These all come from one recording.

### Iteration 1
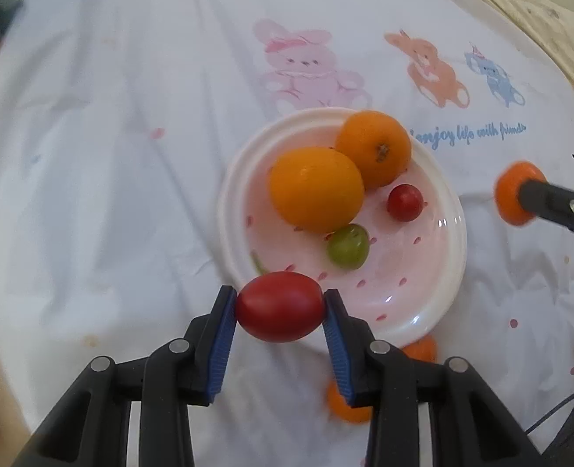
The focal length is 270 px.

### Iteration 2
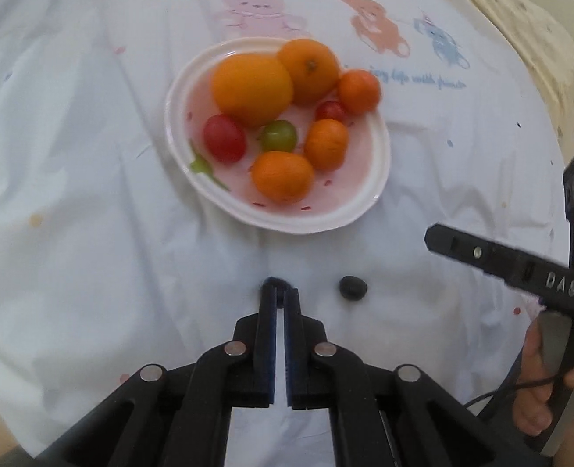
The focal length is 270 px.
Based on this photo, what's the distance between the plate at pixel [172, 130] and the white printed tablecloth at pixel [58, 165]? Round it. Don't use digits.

nine centimetres

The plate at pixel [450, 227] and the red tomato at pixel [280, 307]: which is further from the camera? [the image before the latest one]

the plate

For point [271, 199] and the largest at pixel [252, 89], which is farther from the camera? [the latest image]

point [271, 199]

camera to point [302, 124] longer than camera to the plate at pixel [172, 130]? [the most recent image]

yes

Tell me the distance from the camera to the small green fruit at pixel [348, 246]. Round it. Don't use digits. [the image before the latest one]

eighteen centimetres

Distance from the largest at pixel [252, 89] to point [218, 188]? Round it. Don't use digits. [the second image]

eight centimetres

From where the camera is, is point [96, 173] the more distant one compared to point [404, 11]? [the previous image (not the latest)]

no

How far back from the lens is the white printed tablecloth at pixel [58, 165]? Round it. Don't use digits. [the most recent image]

fourteen centimetres

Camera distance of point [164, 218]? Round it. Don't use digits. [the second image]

seventeen centimetres

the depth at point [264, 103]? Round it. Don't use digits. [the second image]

eighteen centimetres

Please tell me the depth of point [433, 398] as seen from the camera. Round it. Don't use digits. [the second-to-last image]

six centimetres

